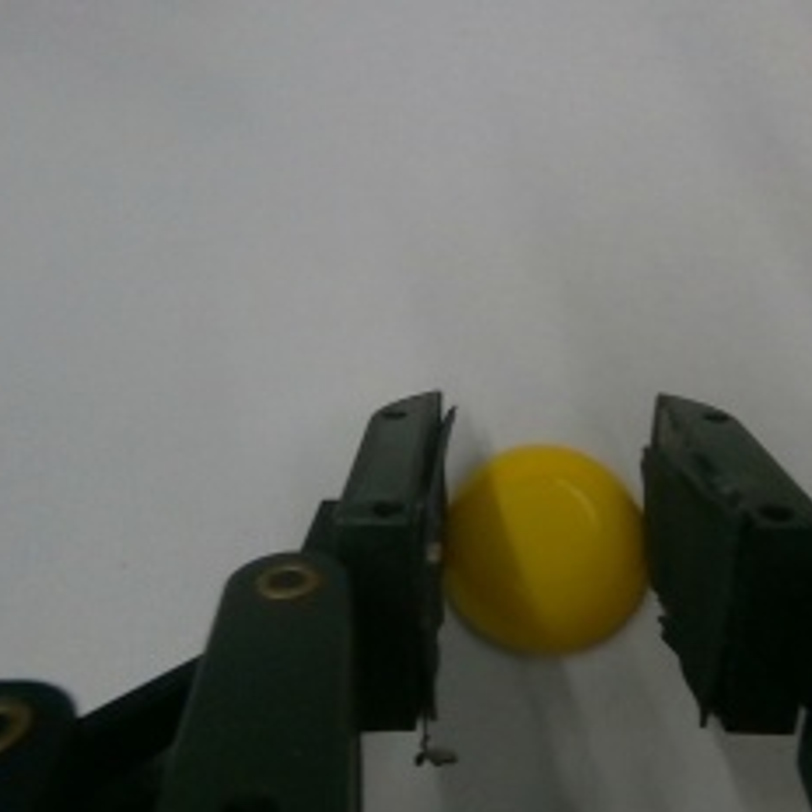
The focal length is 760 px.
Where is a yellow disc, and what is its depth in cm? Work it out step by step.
Location: (547, 572)
Edge pixels: (546, 446), (546, 652)
Size in the image = 652 − 446 = 206 px
True size ≈ 2.8 cm
Distance = focal length × true size ÷ size in the image = 760 × 2.8 ÷ 206 = 10.3 cm
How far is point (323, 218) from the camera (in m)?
0.13
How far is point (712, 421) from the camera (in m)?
0.08
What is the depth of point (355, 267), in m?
0.13
